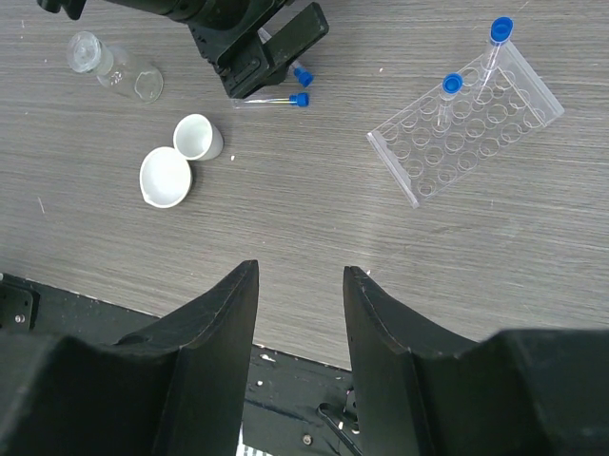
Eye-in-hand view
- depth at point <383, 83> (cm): 35.1
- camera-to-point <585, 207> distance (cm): 30.3
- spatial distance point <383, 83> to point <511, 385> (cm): 35.5
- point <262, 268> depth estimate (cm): 38.6
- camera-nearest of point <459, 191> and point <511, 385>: point <511, 385>
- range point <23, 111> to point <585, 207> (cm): 64.5
